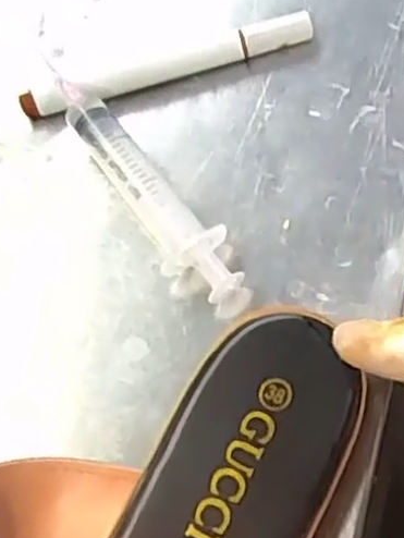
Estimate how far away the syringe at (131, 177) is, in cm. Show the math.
Opposite edges: (53, 78), (242, 275)
True size parallel to the image plane ≈ 10.6 cm
Apparent size = sqrt((242 - 53)^2 + (275 - 78)^2) = 273 px
Focal length ≈ 770 px
Depth = focal length * true size / apparent size = 770 * 10.6 / 273 = 29.9 cm
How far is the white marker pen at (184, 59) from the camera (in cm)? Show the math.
Opposite edges: (20, 103), (310, 18)
True size parallel to the image plane ≈ 12.8 cm
Apparent size = sqrt((310 - 20)^2 + (103 - 18)^2) = 302 px
Depth = focal length * true size / apparent size = 770 * 12.8 / 302 = 32.6 cm
